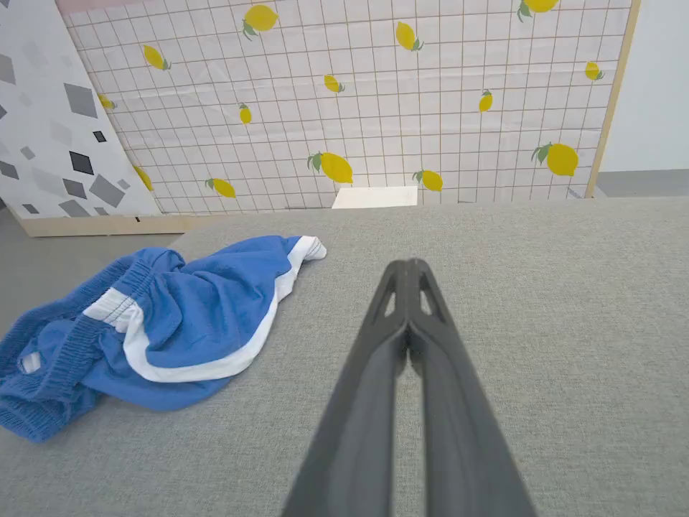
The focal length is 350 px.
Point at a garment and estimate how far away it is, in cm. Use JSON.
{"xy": [146, 339], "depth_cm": 23.5}
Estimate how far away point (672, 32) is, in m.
0.836
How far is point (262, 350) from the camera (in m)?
0.273
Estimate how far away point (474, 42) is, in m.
0.743
